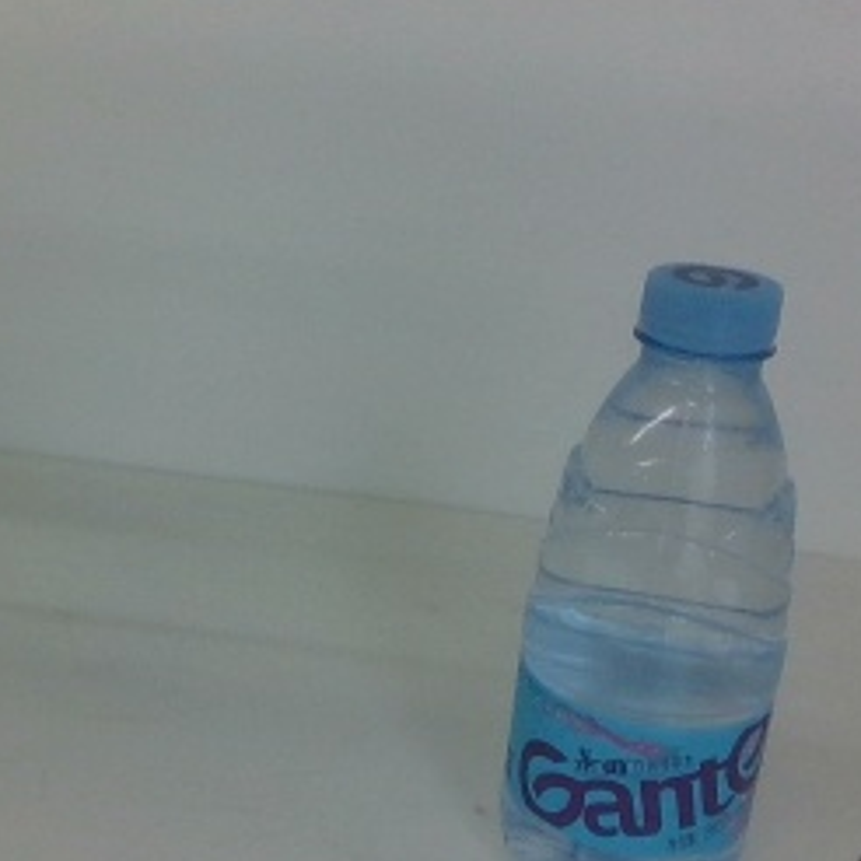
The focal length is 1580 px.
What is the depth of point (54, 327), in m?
0.666
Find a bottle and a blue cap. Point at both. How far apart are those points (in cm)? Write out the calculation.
Bottle: at (663, 572), depth ≈ 37.2 cm
Blue cap: at (708, 313), depth ≈ 34.9 cm
Offset in the image plane ≈ 5.8 cm
Depth offset = 37.2 - 34.9 = 2.3 cm
Straight-line distance = sqrt(offset in the image plane^2 + depth offset^2) = sqrt(5.8^2 + 2.3^2) = 6.2 cm
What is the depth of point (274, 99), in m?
0.608
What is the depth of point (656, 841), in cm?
39.6
